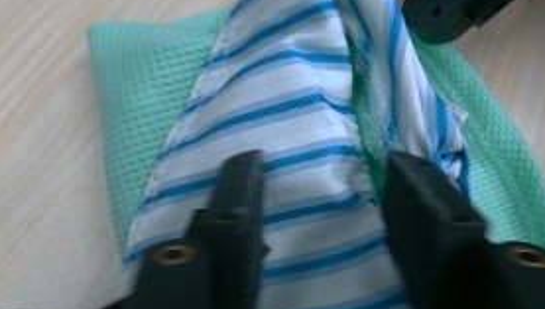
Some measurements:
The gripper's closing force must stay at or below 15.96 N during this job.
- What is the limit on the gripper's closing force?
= 15.96 N
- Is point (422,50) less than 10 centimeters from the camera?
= no
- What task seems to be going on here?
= Handling or folding cloths
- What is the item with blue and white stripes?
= It is a piece of fabric, bunched up towards the top.
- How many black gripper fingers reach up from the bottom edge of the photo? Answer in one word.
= Two
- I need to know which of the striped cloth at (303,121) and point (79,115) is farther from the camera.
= point (79,115)
